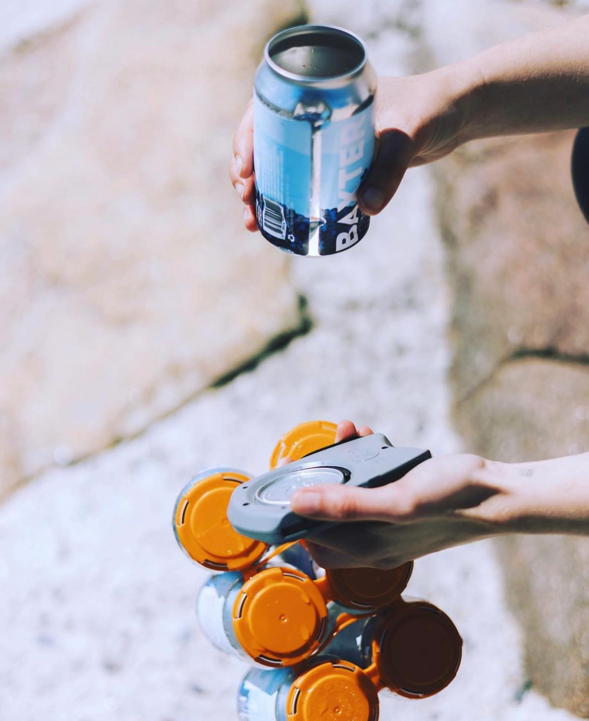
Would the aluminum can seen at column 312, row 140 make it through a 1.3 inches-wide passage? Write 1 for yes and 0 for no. 0
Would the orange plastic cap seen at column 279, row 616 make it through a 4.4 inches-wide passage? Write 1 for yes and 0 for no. 1
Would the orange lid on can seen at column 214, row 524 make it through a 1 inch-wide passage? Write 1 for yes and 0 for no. 0
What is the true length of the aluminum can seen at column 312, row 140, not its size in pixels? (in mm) Approximately 125 millimetres
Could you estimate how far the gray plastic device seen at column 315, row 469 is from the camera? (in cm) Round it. Approximately 67 centimetres
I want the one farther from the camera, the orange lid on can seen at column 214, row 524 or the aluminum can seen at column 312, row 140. The orange lid on can
